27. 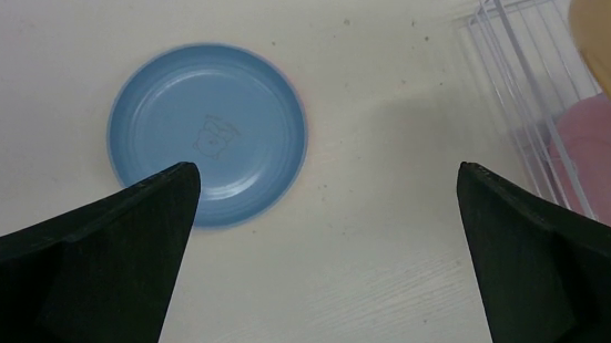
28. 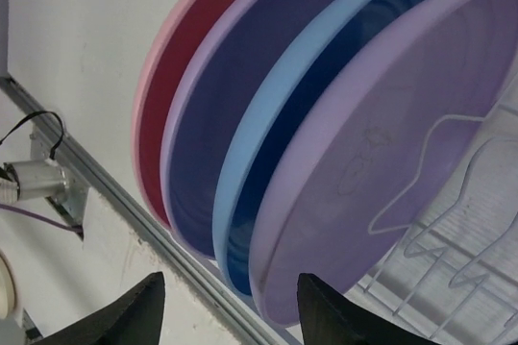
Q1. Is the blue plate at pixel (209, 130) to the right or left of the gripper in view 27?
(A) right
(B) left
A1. (B)

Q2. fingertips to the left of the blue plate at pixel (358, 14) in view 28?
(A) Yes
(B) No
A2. (A)

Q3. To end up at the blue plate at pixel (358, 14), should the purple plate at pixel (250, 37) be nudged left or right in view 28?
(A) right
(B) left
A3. (A)

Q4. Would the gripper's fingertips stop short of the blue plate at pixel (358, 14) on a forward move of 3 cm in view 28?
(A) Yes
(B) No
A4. (A)

